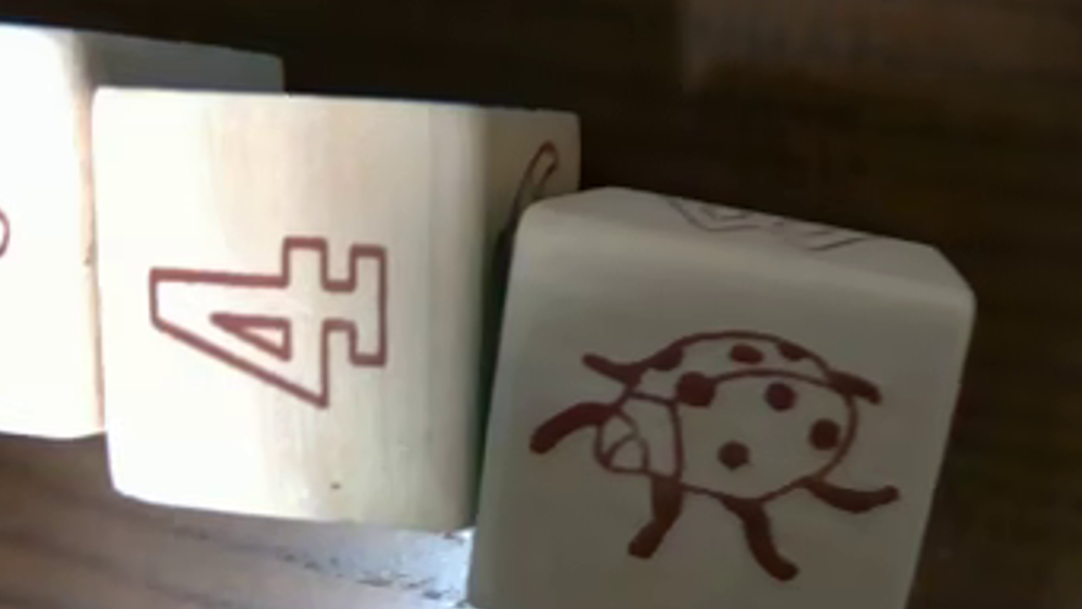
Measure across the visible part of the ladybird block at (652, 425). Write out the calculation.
Real size ~ 3.0 cm
Edge pixels: (493, 394), (935, 482)
Size in the image = sqrt((935 - 493)**2 + (482 - 394)**2) = 451 px
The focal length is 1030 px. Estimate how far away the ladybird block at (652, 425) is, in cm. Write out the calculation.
Distance from the camera = focal length * real size / size in the image = 1030 * 3.0 / 451 = 6.9 cm
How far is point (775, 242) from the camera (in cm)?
7.0
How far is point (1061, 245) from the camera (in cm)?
9.2
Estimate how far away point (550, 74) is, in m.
0.10
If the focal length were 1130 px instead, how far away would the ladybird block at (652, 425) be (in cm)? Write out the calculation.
Distance from the camera = focal length * real size / size in the image = 1130 * 3.0 / 451 = 7.5 cm
